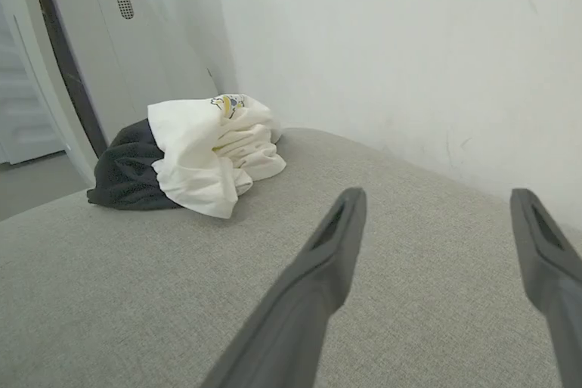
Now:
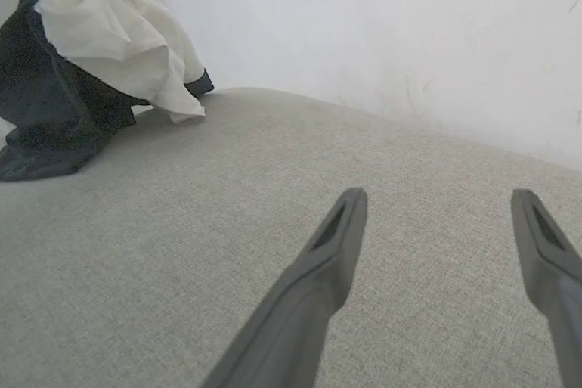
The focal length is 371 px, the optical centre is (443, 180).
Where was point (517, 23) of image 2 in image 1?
[552, 103]
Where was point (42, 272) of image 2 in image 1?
[179, 298]
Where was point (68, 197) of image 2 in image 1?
[182, 230]
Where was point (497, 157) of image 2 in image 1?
hidden
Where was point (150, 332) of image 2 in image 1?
hidden
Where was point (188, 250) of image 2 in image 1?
hidden
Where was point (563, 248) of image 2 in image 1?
on the gripper
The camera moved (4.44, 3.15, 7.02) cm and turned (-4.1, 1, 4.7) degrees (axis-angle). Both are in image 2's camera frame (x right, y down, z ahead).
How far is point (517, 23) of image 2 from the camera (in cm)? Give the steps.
Same point in image 1: (552, 103)
Lens distortion: small
Without the rotation = (552, 103) rotated by (4.1, -1, -4.7) degrees = (539, 67)
Parallax in y = 67 - 23 = 44 px
Pixels from centre = 67 - 180 = -113 px
Depth = (focal length * move down - pixels from centre * move ahead) / parallax = (371 * 3.15 - (-113) * 7.02) / 44 = (1168.65 - (-793.26)) / 44 = 1961.91 / 44 = 44.6 cm
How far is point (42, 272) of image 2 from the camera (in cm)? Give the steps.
Same point in image 1: (179, 298)
Lens distortion: too large to triangulate
Depth by eye ~ 21.9 cm
